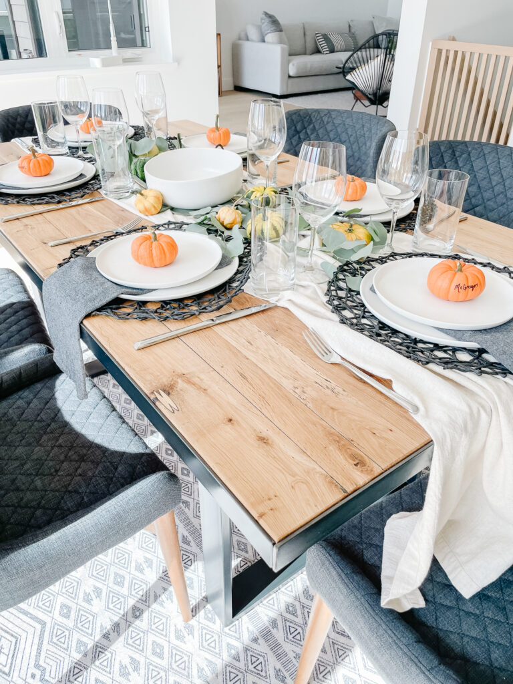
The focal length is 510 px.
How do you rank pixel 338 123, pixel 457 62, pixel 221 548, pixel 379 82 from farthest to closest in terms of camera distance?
pixel 379 82
pixel 457 62
pixel 338 123
pixel 221 548

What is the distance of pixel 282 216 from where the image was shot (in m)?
0.87

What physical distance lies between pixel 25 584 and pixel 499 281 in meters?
0.90

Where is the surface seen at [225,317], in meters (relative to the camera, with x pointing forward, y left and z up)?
(0.88, 0.05, 0.04)

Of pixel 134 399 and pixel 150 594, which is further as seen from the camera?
pixel 150 594

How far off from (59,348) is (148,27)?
3.80 m

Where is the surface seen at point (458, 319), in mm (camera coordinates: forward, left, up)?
(784, -312, 35)

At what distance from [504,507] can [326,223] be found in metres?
0.65

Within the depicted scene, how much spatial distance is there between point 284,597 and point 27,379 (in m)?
0.81

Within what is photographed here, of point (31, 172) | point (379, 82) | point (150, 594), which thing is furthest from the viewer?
point (379, 82)

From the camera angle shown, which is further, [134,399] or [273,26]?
[273,26]

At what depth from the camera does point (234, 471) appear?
23.5 inches

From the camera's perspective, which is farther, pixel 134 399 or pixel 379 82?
pixel 379 82

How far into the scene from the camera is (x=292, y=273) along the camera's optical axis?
0.95 m

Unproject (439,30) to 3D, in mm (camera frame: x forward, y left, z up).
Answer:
(3375, -1220, 2073)

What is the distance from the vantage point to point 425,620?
0.74 meters

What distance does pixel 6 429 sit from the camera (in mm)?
1072

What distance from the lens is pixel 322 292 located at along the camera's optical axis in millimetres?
932

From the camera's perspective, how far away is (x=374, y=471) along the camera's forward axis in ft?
1.96

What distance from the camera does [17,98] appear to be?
11.2 feet

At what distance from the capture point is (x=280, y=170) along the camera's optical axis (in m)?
1.68

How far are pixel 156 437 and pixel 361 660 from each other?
0.89 m

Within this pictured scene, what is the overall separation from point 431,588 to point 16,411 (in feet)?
2.92
